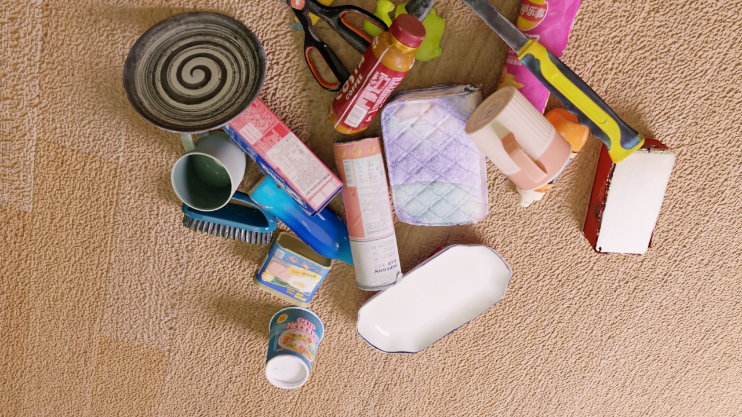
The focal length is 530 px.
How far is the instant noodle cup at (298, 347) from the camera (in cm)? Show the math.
Edge pixels: (294, 306), (294, 388)
Real size ≈ 13.7 cm
Size in pixels = 388 − 306 = 82 px
Depth = focal length × real size / size in pixels = 530 × 13.7 / 82 = 88.5 cm
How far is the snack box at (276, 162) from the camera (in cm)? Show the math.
Edge pixels: (240, 114), (329, 202)
Real size ≈ 16.9 cm
Size in pixels = √((329 − 240)² + (202 − 114)²) = 125 px
Depth = focal length × real size / size in pixels = 530 × 16.9 / 125 = 71.7 cm
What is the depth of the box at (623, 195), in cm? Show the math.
Edge pixels: (647, 138), (619, 253)
Real size ≈ 17.1 cm
Size in pixels = √((647 − 619)² + (253 − 138)²) = 118 px
Depth = focal length × real size / size in pixels = 530 × 17.1 / 118 = 76.8 cm
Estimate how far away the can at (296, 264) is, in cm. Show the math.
Edge pixels: (265, 257), (319, 287)
Real size ≈ 9.8 cm
Size in pixels = √((319 − 265)² + (287 − 257)²) = 62 px
Depth = focal length × real size / size in pixels = 530 × 9.8 / 62 = 83.8 cm
